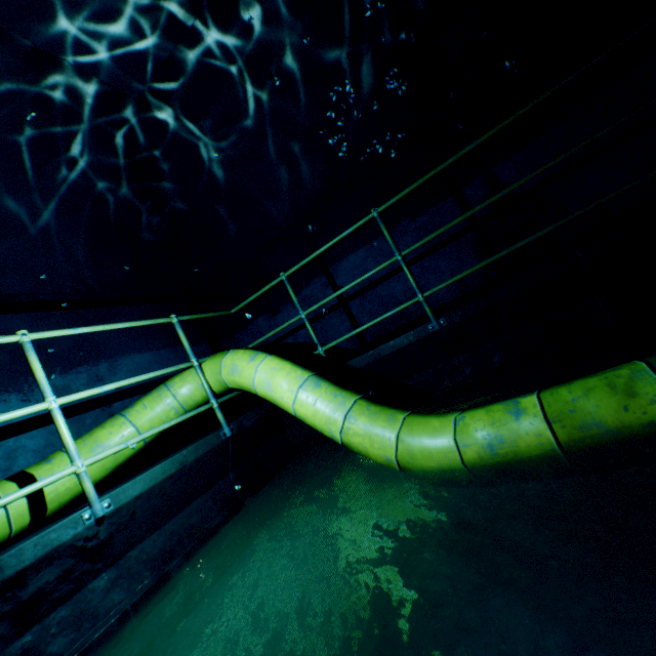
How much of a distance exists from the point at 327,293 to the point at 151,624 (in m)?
4.05

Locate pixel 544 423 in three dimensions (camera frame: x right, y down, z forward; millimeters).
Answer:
(1110, 491, 1680)

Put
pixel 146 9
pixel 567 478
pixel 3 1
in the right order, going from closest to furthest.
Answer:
1. pixel 567 478
2. pixel 3 1
3. pixel 146 9

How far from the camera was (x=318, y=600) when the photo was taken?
1.77 metres

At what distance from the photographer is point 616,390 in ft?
5.09

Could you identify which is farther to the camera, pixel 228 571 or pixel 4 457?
pixel 4 457

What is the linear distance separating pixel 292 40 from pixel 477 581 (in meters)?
5.03

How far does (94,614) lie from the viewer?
2084 mm

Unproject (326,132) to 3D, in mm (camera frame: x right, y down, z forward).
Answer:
(-21, -2637, 4430)

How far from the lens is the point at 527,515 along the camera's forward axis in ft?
4.70

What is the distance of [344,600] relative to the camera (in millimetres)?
1672

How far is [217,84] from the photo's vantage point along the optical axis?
13.0 ft

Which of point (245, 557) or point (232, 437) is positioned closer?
point (245, 557)

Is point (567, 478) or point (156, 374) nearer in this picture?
point (567, 478)

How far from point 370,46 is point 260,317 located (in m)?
3.98

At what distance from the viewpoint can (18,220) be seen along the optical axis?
3504mm

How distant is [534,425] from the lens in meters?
1.71

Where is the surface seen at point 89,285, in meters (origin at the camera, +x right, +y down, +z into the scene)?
(-3.01, -0.54, 4.14)

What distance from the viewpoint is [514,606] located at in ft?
3.39

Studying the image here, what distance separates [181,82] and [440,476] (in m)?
4.86

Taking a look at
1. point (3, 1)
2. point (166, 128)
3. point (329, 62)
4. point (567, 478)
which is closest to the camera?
point (567, 478)

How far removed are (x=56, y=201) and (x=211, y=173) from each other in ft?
6.33

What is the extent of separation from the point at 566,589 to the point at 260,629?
1563 mm
